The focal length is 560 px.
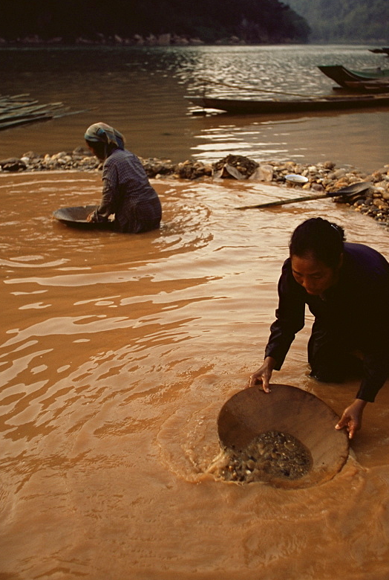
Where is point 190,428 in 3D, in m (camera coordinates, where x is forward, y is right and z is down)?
(2.40, -0.02, 0.59)

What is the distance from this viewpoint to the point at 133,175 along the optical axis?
4974mm

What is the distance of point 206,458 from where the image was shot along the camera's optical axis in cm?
224

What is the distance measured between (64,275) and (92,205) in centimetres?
156

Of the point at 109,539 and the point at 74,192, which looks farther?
the point at 74,192

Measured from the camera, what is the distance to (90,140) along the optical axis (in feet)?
15.8

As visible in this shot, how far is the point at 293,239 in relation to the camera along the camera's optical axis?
1907mm

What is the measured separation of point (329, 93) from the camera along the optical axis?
1797 centimetres

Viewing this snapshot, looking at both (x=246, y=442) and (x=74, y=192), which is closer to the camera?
(x=246, y=442)

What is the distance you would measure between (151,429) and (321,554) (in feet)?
2.92

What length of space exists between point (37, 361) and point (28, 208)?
3.38 m

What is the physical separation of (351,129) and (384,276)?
32.8 feet

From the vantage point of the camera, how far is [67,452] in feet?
7.49

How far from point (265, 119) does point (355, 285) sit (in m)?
11.4

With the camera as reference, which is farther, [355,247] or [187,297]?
[187,297]

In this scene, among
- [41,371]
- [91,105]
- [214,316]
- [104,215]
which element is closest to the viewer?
[41,371]

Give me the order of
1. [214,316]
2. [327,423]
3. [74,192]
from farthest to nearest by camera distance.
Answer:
[74,192] → [214,316] → [327,423]

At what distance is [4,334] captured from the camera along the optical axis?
3183 millimetres

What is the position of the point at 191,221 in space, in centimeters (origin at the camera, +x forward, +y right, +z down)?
(547, -3, -67)

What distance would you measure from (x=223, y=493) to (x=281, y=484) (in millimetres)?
217

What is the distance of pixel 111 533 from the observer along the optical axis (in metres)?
1.92

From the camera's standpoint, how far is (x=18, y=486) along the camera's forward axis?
82.8 inches

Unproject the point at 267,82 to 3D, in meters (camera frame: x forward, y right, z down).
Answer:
(22.63, 3.03, -8.59)
